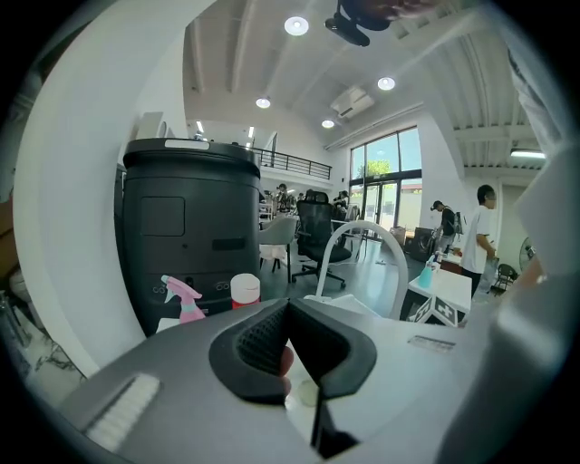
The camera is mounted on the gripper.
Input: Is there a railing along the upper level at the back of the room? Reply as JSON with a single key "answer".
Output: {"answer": "yes"}
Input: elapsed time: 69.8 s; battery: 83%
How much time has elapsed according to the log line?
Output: 69.8 s
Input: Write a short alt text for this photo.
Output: A fisheye view over a black gripper in a bright, high-ceilinged workspace with people and office chairs in the background.
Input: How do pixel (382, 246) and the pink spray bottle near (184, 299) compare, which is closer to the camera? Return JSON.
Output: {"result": "pink spray bottle near (184, 299)"}
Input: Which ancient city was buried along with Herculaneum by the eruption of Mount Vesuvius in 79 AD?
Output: Pompeii was buried along with Herculaneum by that eruption.
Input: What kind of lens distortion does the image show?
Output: Fisheye, with dark rounded corners
